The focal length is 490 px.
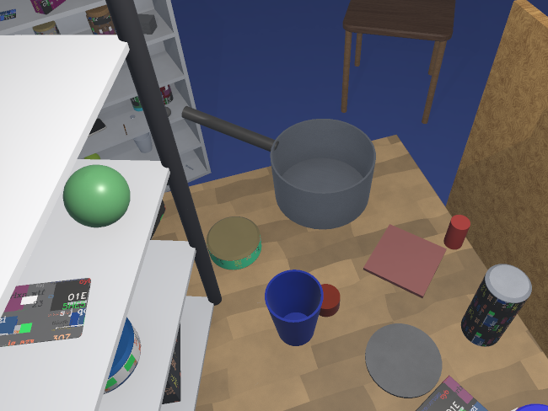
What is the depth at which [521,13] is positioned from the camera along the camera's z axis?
0.78 metres

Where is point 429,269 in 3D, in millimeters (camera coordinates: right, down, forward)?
(237, 97, 738)

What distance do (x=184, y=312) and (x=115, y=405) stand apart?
0.749ft

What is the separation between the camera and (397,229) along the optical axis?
78.8cm

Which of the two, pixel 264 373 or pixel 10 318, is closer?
pixel 10 318

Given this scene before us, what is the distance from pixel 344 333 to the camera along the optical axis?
689 mm

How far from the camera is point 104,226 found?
1.496ft

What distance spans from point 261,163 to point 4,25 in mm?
1093

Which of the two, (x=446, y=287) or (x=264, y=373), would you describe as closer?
(x=264, y=373)

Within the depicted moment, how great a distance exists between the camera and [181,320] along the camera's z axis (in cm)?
71.1

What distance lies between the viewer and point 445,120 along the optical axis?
2246 millimetres

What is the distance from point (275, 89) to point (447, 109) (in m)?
0.84

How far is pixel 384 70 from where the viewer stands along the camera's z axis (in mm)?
2511

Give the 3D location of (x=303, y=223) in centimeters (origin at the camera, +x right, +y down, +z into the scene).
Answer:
(4.8, 3.0, 80.6)

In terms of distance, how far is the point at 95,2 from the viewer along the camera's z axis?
1.41 m

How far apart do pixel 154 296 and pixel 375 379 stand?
307 mm

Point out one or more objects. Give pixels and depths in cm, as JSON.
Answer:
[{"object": "coaster", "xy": [403, 360], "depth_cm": 65.5}, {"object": "ball", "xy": [96, 195], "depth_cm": 41.5}, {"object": "cylinder", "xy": [330, 301], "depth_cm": 69.5}]
